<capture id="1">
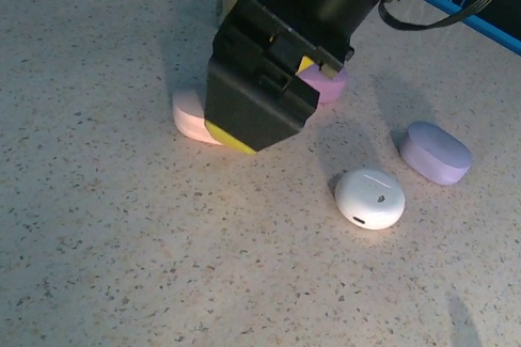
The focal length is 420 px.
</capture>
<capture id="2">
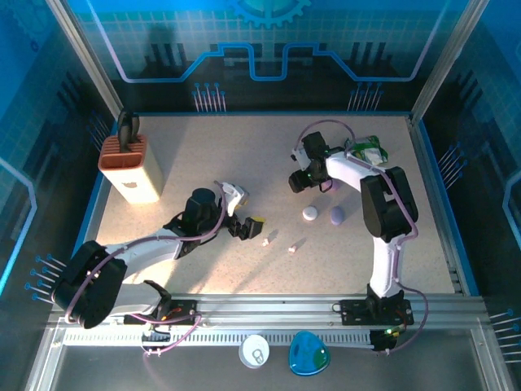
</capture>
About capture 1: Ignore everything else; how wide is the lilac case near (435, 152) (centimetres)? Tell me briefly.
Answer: I'd estimate 4.0 cm.
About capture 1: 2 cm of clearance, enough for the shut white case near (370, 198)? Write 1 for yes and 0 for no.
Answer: 0
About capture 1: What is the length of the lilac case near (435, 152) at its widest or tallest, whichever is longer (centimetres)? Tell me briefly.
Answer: Approximately 5.7 cm.
